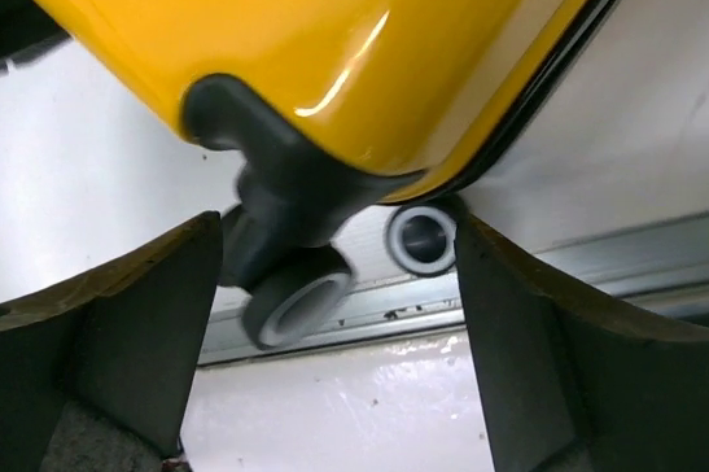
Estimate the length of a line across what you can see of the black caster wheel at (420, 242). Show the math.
Real size: about 5.1 cm
Edge pixels: (414, 274), (429, 201)
Size in the image = sqrt((429 - 414)^2 + (274 - 201)^2) = 75 px
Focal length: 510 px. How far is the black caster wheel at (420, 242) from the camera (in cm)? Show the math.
Depth = focal length * real size / size in the image = 510 * 5.1 / 75 = 34.7 cm
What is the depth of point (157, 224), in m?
0.509
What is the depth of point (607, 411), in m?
0.059
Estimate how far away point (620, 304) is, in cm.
8.4
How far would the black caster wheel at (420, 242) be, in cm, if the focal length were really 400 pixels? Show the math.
Depth = focal length * real size / size in the image = 400 * 5.1 / 75 = 27.2 cm
